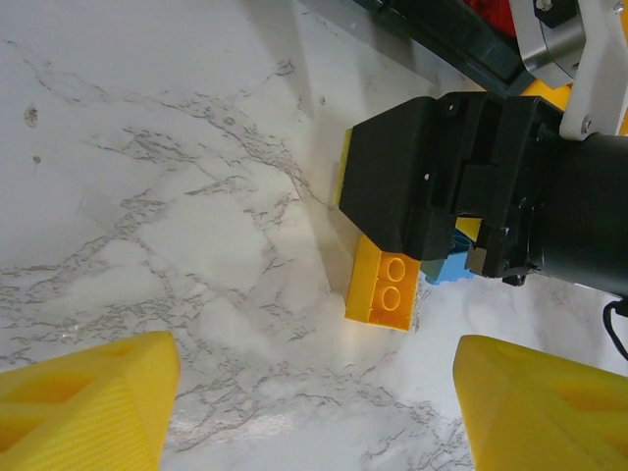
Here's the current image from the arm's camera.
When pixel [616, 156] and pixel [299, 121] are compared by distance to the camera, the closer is pixel [616, 156].
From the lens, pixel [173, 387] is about 4 in away.
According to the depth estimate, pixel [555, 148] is 5 in from the camera.
